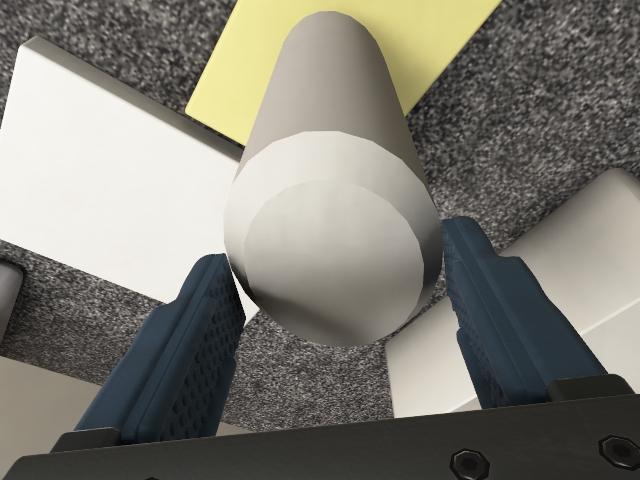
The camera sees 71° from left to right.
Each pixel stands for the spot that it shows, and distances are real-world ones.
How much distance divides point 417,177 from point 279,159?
1.61 inches

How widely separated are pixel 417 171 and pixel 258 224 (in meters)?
0.05

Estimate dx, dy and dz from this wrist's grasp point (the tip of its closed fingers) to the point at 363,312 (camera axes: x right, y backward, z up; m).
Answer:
(0.009, 0.001, -0.014)

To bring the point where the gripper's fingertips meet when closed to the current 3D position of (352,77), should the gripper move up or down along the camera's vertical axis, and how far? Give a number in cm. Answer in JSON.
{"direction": "up", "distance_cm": 7.2}

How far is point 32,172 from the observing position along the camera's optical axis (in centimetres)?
40.8

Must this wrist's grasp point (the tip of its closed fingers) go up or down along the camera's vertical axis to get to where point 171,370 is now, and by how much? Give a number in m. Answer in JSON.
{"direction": "down", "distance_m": 0.018}

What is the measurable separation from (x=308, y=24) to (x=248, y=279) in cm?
16.8

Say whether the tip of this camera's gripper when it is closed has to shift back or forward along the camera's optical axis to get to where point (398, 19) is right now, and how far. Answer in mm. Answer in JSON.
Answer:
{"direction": "forward", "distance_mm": 175}

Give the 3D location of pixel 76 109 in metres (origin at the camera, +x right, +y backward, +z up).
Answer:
(-0.201, -0.368, 0.108)

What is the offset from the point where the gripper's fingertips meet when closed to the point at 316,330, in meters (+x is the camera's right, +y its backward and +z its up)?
(-0.007, -0.004, -0.021)

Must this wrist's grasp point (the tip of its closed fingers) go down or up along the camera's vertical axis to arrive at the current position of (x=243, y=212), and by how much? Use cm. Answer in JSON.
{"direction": "up", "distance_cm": 1.9}

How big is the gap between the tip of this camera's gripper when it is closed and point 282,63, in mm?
110

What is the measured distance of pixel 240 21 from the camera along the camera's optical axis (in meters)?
0.33

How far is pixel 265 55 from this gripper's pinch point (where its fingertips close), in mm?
250

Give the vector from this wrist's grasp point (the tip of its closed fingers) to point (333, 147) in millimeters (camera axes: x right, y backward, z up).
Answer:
(-2, 30, 36)

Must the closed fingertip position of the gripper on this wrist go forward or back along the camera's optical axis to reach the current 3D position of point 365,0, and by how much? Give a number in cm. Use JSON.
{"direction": "forward", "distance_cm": 16.7}

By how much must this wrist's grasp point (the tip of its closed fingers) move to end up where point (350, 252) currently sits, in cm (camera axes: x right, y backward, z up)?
(0.3, 1.7, 0.7)

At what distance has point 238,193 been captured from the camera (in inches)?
5.23

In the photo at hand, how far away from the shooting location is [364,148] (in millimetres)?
124

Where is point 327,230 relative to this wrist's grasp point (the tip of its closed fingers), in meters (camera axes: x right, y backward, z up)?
(-0.004, 0.022, 0.014)
